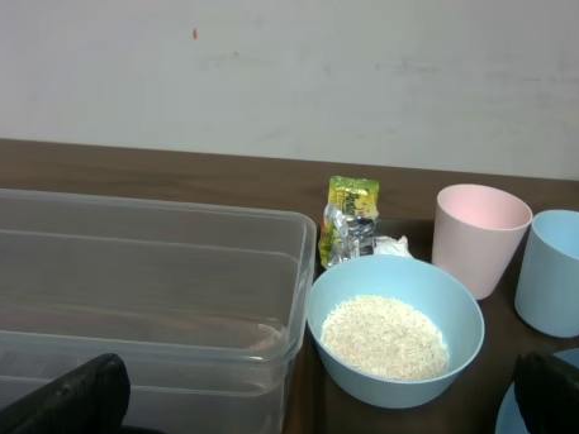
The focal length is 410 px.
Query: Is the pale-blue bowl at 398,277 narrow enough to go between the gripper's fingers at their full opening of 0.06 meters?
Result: nope
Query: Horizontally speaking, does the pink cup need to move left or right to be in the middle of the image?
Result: left
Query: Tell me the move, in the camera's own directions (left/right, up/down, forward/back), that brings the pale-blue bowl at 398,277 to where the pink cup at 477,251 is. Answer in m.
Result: right by 0.062, up by 0.021, back by 0.002
